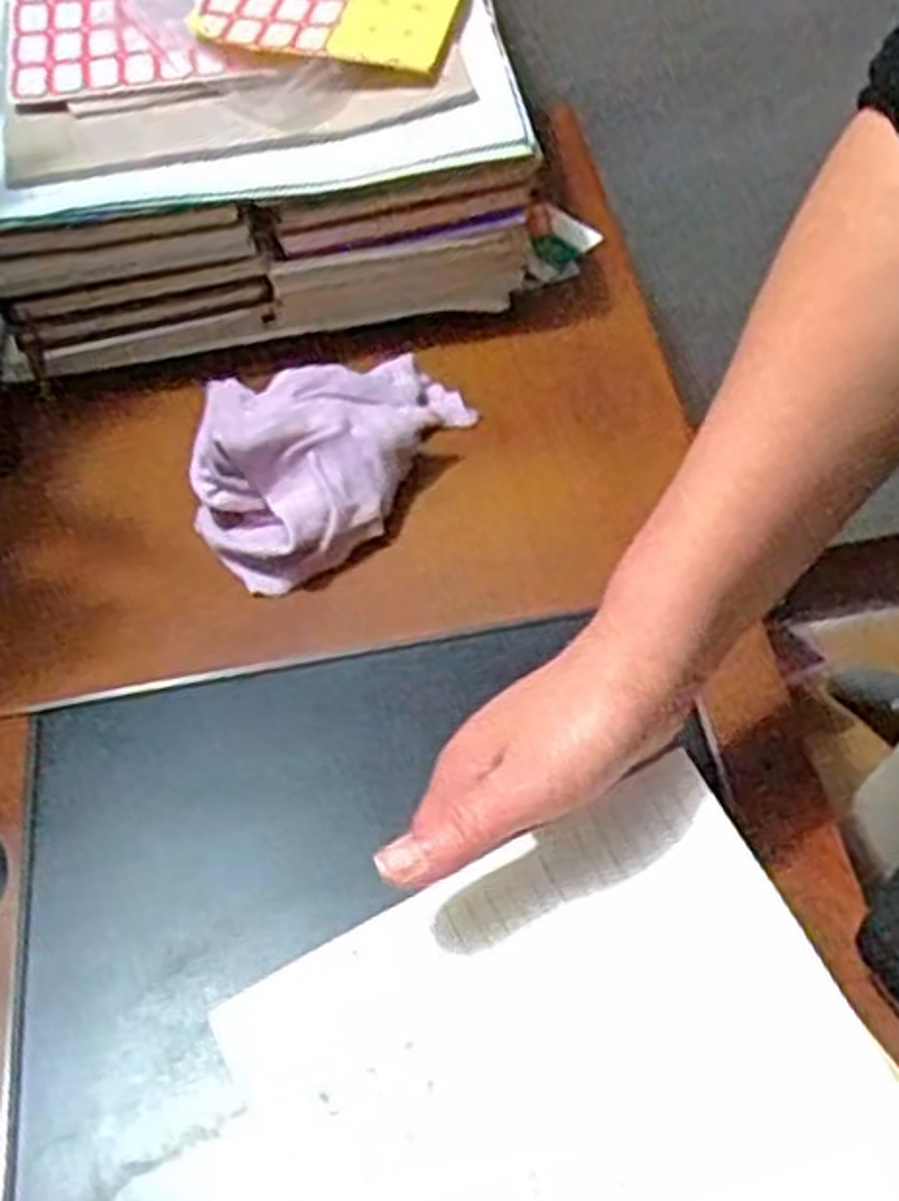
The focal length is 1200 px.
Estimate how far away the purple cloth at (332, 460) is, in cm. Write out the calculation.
Endpoints: (199, 423), (476, 423)
True size ≈ 14.5 cm
Size in the image = 476 − 199 = 277 px
Distance from the camera = focal length × true size ÷ size in the image = 1200 × 14.5 ÷ 277 = 62.8 cm
